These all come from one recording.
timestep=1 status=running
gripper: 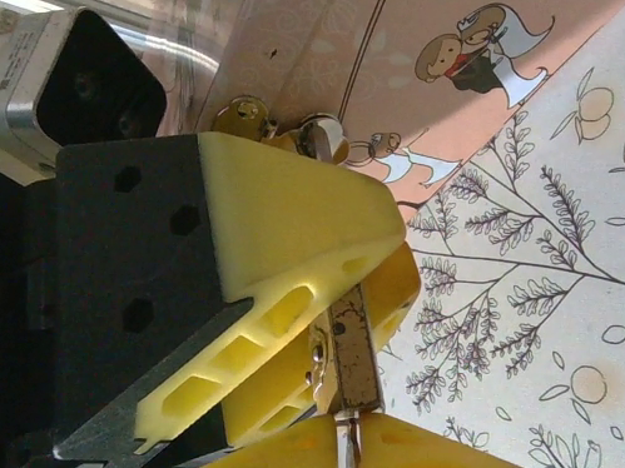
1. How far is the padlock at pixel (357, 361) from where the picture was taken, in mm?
91mm.
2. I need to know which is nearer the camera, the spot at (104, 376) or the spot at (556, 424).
The spot at (104, 376).
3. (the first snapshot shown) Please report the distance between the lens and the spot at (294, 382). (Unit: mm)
114mm.
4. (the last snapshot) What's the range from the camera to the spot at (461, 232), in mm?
158mm.
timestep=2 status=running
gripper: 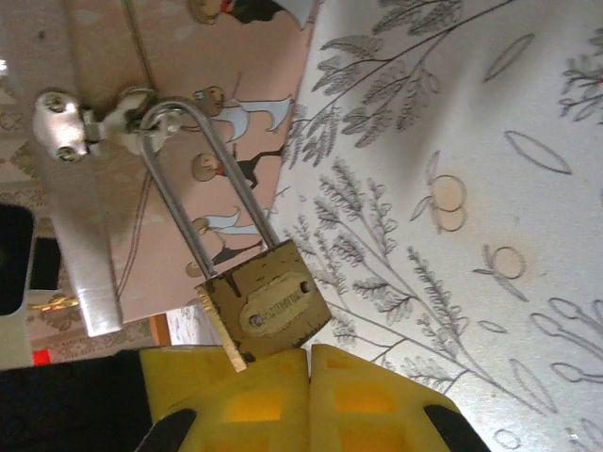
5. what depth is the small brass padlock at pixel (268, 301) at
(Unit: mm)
96mm.
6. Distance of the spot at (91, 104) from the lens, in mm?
103mm.
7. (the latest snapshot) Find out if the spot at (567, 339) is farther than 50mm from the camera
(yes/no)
Yes.
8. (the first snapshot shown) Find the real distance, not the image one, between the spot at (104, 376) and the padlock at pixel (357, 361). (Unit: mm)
43mm.
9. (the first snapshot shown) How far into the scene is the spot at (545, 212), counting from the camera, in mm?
129mm.
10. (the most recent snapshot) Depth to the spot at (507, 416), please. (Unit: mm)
82mm.
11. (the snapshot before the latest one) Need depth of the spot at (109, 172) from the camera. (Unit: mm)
95mm.
